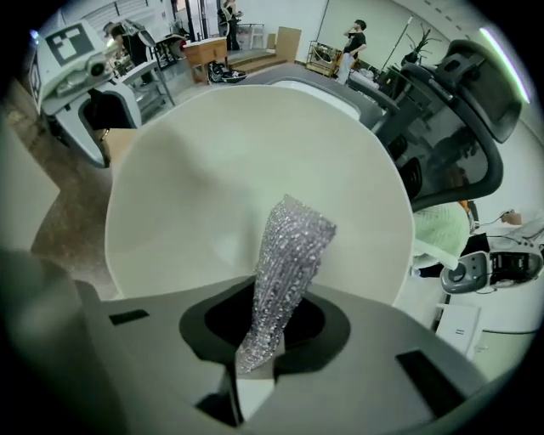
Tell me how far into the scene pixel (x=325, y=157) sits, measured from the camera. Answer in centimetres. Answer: That's 17.5 cm.
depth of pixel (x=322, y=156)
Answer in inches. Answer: Depth: 6.9 in.
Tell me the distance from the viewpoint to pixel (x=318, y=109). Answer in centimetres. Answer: That's 14.4 cm.
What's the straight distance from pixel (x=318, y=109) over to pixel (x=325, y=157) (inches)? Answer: I get 2.8 in.
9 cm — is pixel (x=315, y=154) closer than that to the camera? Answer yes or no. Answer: No.
